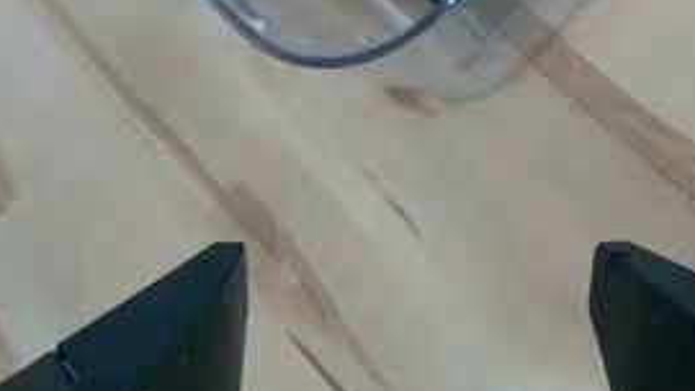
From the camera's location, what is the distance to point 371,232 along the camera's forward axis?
11.12 inches

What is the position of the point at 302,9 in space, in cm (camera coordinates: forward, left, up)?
(29.8, 1.6, 6.7)

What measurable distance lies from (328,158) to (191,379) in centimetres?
21.0

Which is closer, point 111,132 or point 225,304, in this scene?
point 225,304

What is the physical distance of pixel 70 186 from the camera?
0.325m

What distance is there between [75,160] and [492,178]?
162 millimetres

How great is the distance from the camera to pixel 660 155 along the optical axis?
25.2 centimetres

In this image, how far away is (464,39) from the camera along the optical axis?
27.6 cm

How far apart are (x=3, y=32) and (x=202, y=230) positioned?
0.126 metres

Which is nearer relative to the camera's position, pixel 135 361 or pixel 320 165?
pixel 135 361

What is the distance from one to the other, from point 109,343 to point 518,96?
0.692 ft

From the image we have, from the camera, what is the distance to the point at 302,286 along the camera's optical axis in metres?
0.290

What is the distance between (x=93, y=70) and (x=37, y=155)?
4.1 cm

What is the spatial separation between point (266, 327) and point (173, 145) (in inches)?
2.99

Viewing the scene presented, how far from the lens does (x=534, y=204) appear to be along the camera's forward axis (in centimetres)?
26.5

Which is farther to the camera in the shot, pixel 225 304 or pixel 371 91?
pixel 371 91

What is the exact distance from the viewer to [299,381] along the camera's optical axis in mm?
288

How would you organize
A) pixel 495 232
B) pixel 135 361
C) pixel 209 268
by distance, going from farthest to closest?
pixel 495 232
pixel 209 268
pixel 135 361

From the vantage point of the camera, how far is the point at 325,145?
29.1cm

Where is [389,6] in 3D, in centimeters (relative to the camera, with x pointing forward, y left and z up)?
(28.6, -1.5, 6.5)

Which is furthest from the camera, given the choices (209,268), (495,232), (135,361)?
(495,232)

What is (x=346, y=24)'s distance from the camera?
0.292 m

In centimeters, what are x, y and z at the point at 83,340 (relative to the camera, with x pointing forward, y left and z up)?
(7.9, 2.4, -1.3)
